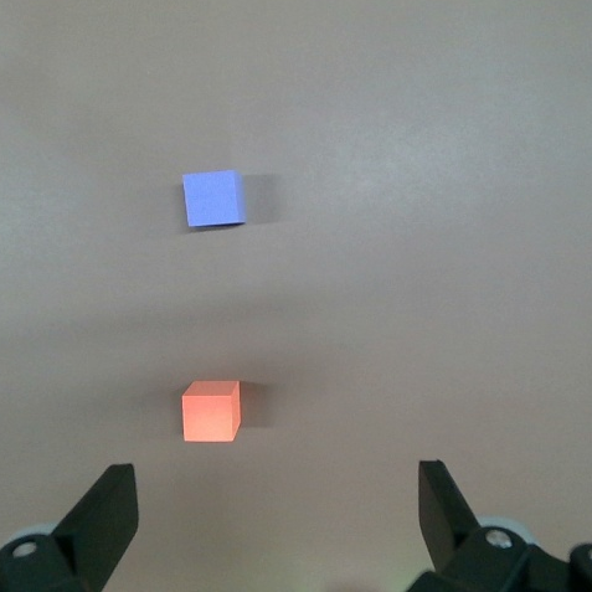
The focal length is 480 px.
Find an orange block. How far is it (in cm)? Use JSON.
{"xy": [211, 402], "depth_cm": 58.9}
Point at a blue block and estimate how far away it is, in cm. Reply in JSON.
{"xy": [214, 194], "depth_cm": 54.9}
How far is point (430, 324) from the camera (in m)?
0.632
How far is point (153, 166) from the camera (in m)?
0.608
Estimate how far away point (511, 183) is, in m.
0.601
